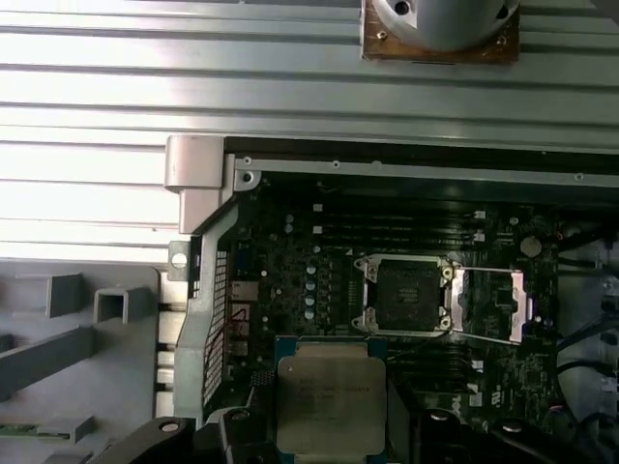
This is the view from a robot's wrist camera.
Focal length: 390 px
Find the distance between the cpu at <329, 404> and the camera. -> Close to 14.9 centimetres.
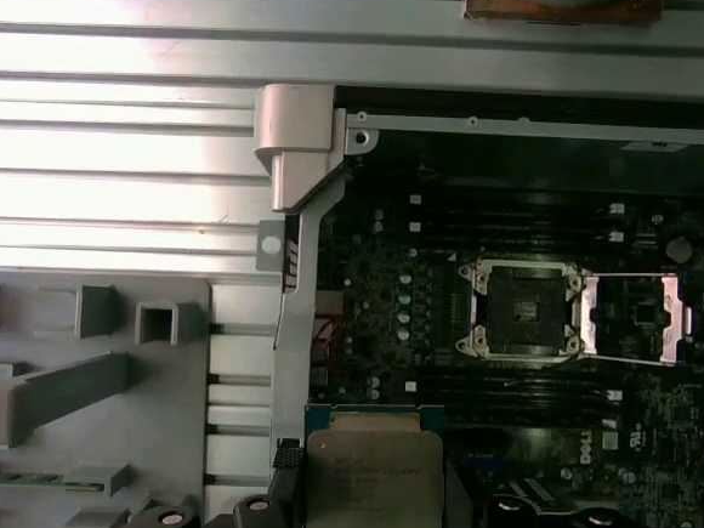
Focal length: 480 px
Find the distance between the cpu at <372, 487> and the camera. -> Close to 14.7 centimetres.
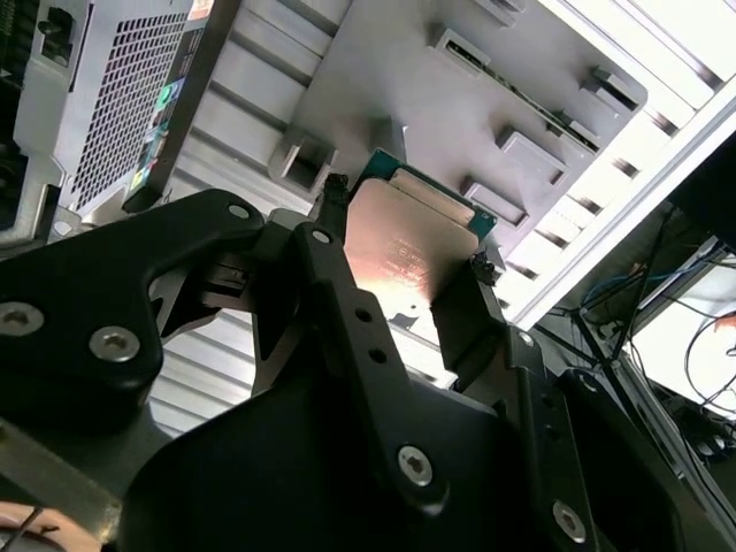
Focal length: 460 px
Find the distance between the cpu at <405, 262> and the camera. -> Close to 14.7 centimetres.
